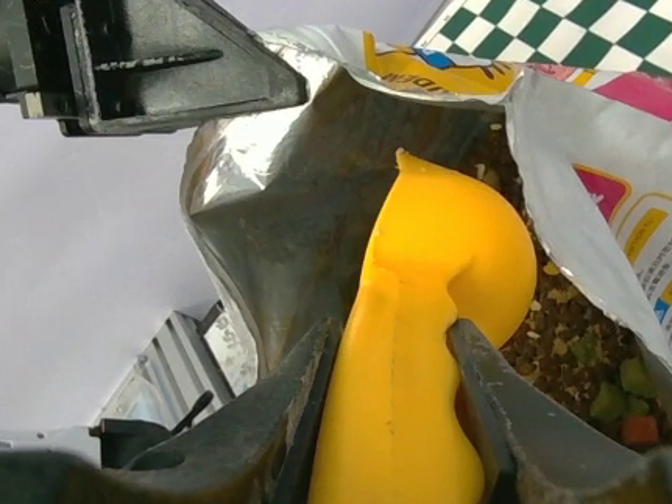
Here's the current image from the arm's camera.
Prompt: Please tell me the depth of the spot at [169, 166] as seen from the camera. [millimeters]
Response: 788 mm

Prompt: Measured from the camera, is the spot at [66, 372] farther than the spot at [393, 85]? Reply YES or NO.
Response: YES

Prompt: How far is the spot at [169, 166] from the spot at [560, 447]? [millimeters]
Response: 753 mm

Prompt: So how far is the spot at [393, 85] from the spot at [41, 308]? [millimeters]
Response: 682 mm

